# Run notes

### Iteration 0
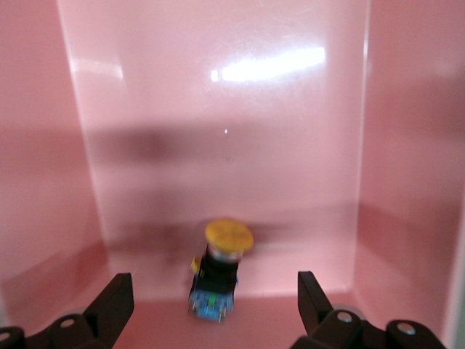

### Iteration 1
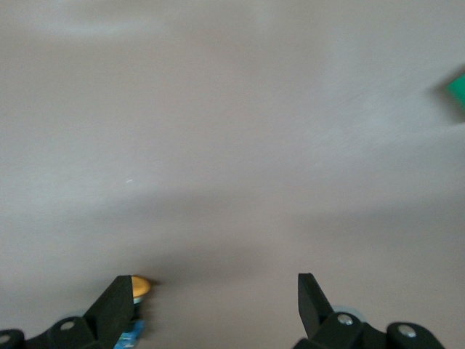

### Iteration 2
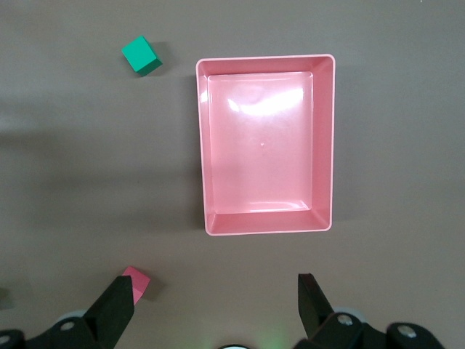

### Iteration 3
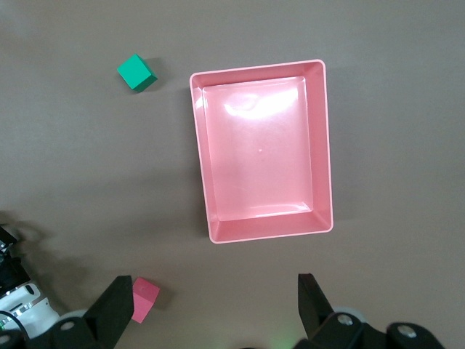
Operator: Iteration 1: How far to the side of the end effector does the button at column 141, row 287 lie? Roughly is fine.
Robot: Left 0.10 metres.
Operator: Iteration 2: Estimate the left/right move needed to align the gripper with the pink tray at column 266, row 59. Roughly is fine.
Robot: Right 0.07 metres.
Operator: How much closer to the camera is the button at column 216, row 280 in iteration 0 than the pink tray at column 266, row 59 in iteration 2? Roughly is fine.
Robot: 0.27 metres.
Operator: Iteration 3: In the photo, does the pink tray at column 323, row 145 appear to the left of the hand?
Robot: No.
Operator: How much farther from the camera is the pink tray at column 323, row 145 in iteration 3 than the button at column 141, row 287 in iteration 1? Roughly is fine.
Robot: 0.20 metres.
